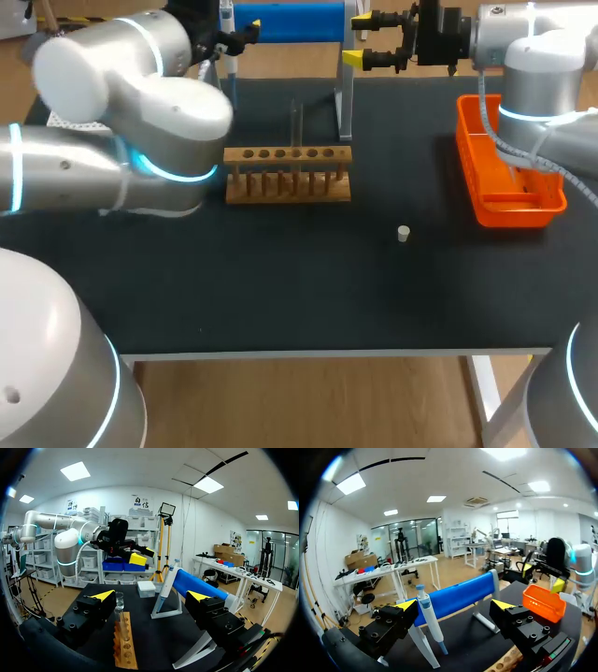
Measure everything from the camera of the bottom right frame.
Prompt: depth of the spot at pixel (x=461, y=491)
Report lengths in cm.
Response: 254.8 cm.

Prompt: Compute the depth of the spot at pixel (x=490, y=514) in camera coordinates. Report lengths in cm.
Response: 553.2 cm.

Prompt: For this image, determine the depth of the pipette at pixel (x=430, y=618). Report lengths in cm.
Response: 17.6 cm.

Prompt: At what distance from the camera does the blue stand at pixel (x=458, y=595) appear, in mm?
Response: 243 mm.

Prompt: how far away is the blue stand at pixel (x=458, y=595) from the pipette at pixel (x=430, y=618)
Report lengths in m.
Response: 0.094 m.

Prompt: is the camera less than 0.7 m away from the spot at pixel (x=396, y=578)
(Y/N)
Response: N.

